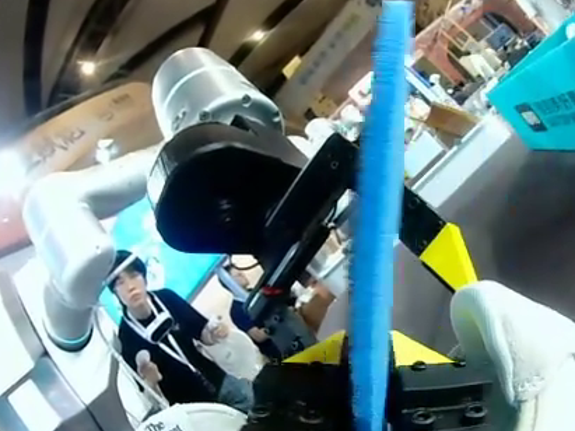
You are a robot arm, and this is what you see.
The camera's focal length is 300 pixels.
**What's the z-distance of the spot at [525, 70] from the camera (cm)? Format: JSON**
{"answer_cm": 24.6}

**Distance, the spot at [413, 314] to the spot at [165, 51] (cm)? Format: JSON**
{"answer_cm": 640.7}

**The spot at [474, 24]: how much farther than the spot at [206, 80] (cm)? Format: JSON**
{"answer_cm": 419.2}

